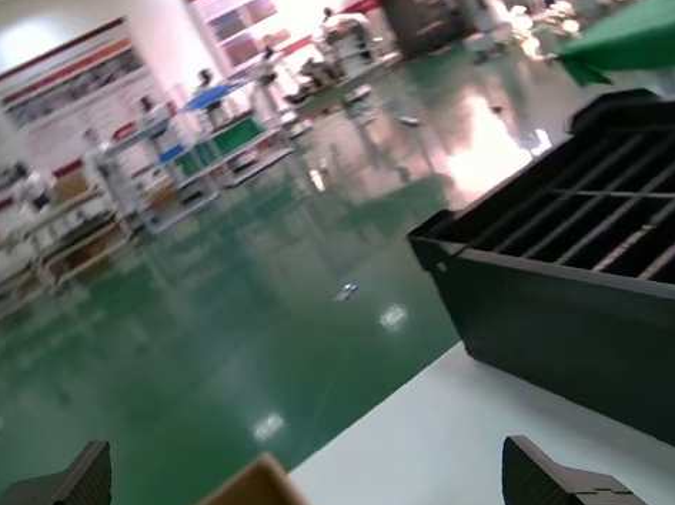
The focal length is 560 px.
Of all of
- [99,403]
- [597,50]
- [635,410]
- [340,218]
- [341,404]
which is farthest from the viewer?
[340,218]

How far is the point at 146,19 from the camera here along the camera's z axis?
6.563 m

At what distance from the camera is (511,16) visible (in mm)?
5782

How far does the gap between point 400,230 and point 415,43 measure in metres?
4.650

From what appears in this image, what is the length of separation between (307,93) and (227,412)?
10.348 feet

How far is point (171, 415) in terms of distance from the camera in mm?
2696

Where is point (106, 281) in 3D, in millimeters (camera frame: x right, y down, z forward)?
(-2260, 289, 5322)

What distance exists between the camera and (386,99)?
6648 mm

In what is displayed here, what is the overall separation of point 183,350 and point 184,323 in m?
0.366

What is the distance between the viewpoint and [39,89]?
6212 millimetres

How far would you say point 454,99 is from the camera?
5.300 metres

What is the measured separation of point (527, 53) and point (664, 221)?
5535 millimetres

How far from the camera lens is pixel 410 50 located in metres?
7.305

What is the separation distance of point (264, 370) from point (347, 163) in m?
2.860

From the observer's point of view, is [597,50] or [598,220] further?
[597,50]

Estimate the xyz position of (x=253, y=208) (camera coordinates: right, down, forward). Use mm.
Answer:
(-813, -420, 5337)

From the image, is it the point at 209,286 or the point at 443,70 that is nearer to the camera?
the point at 209,286

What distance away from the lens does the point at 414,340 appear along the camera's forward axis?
2.383 metres

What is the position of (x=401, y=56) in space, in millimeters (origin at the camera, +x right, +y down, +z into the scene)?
(855, -2629, 7456)

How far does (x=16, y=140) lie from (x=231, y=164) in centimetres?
254.7

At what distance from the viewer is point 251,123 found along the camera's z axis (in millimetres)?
6458

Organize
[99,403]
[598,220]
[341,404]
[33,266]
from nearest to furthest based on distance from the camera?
[598,220] → [341,404] → [99,403] → [33,266]

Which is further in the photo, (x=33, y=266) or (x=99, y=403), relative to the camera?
(x=33, y=266)
